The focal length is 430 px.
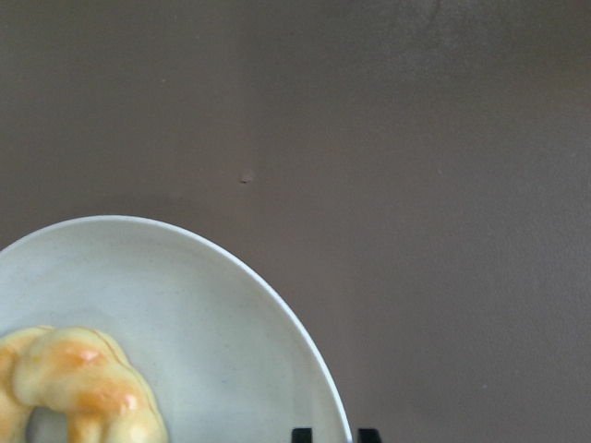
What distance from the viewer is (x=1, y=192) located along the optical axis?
0.724 ft

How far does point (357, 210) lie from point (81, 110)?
14.6 centimetres

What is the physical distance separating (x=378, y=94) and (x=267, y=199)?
6.5 cm

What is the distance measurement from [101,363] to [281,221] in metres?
0.092

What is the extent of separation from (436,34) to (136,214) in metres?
0.156

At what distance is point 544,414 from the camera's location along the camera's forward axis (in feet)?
0.522

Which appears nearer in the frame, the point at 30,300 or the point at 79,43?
the point at 30,300

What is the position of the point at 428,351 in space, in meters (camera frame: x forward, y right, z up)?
(0.170, 0.052, -0.052)

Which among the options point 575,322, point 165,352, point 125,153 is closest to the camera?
point 575,322

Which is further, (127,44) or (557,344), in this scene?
(127,44)

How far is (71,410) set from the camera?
0.535 ft

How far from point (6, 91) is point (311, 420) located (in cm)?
22.3

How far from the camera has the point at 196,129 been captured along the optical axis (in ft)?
0.651

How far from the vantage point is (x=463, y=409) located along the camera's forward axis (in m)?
0.166

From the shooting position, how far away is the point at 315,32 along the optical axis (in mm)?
189

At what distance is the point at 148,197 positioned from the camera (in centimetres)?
20.2

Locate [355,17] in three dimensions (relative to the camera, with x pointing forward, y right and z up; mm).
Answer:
(186, 25, 88)

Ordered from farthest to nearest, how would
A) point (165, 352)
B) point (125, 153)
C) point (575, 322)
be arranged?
point (125, 153) → point (165, 352) → point (575, 322)

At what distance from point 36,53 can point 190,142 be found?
0.338ft

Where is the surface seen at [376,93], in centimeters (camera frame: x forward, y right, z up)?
(18.1, 3.4, 5.4)

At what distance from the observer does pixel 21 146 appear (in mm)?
220

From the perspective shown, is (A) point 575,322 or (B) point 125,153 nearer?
(A) point 575,322

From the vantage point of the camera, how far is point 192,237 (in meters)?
0.178
